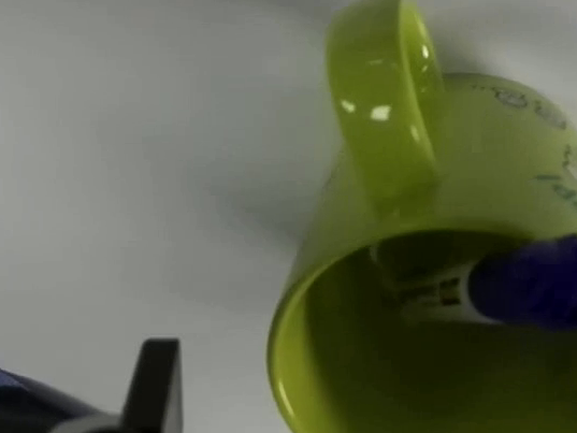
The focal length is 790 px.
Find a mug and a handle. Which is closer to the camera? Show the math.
Mug: pixel (443, 410), depth ≈ 23.0 cm
Handle: pixel (380, 54), depth ≈ 16.8 cm
Compare the depths: 16.8 < 23.0
Answer: handle
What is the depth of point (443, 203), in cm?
16.9
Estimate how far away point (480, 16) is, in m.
0.231
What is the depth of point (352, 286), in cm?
26.0
